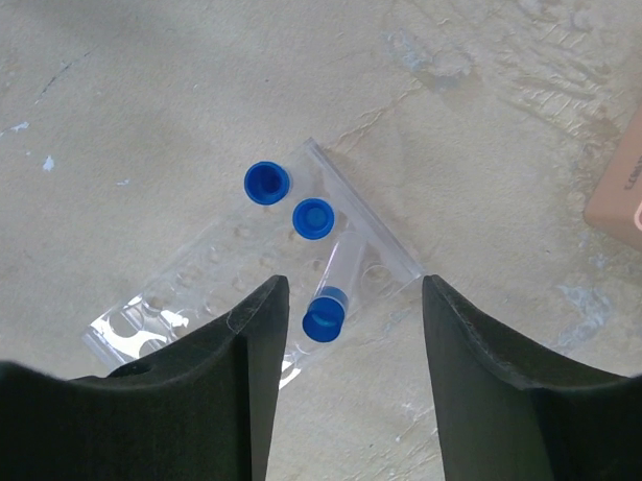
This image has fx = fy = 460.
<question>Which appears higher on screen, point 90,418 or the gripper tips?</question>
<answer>the gripper tips</answer>
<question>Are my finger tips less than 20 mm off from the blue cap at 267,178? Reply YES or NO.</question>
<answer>NO</answer>
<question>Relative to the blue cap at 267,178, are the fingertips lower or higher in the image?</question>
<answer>lower</answer>
